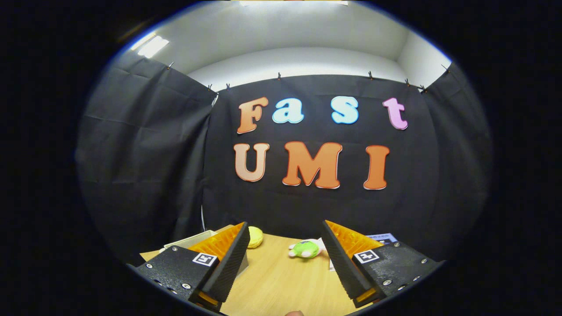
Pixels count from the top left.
### is the white printed card at (x=380, y=238) more distant from the lens than the point at (x=297, y=159)
no

### Measure the white printed card at (x=380, y=238) to the point at (x=297, y=159), straight line. Tell me briefly.
Approximately 72.5 cm.

### Estimate the distance that separates the point at (x=385, y=81) and the point at (x=347, y=108). Tell me briefly.
Somewhere around 52.5 cm.

### is the point at (x=329, y=173) closer than 50 cm to the camera
no

### Guess how far the point at (x=336, y=156) is from the lens. Tell me briefly.
About 83.1 cm from the camera.

### distance from camera to the point at (x=347, y=108)? Tell me briefly.
Around 84.2 cm.

### How far away does the point at (x=385, y=81) sit from the point where this was shot? Tell me briefly.
It's 75.3 cm away.

